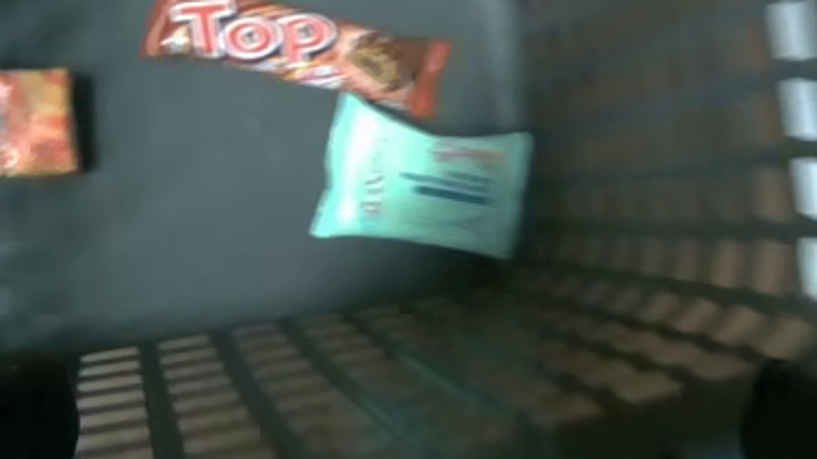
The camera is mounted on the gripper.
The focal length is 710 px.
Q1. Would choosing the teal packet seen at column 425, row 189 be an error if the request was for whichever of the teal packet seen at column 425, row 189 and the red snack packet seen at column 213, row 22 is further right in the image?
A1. No

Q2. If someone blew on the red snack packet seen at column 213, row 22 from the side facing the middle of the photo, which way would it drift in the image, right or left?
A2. Left

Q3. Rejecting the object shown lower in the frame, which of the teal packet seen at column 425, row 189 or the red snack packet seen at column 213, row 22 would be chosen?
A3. The red snack packet

